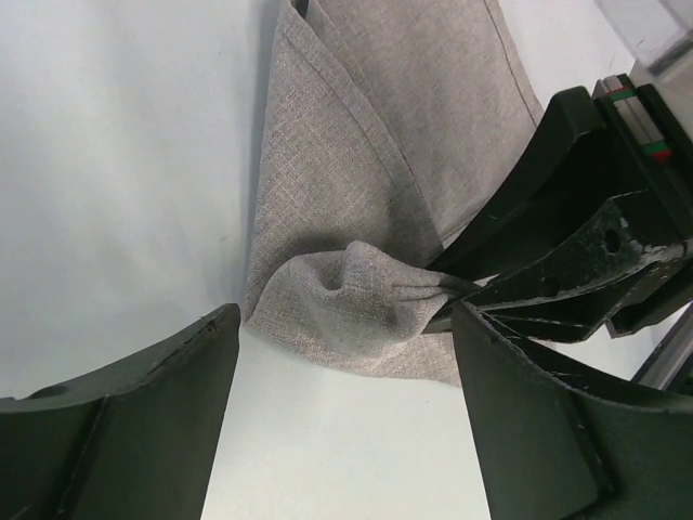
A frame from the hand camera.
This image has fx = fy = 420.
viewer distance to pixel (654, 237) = 0.12 metres
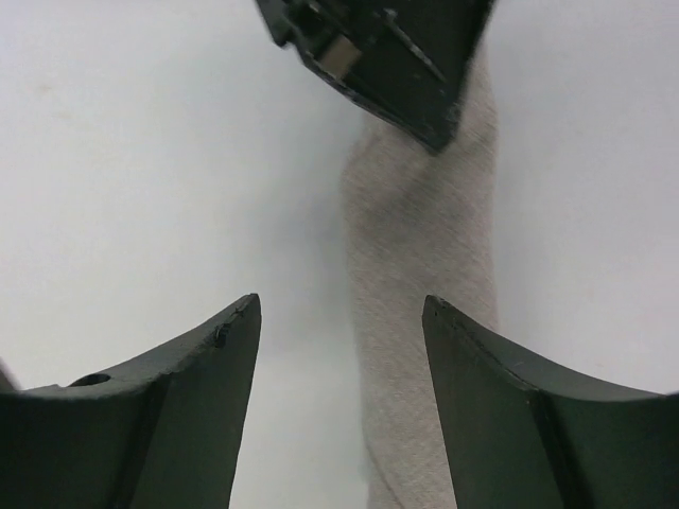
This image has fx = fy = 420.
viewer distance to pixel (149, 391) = 0.07 metres
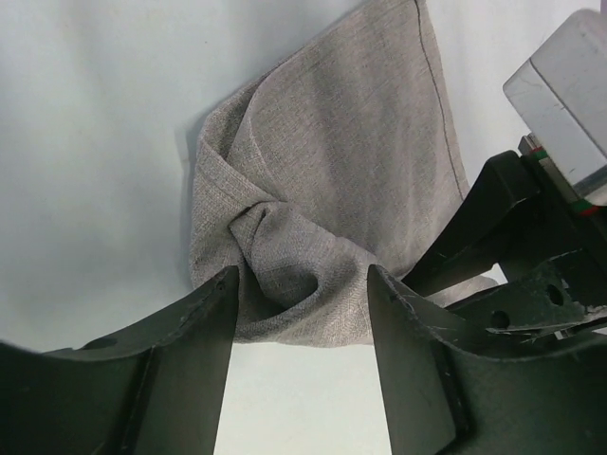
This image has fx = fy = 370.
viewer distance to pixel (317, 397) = 0.21 metres
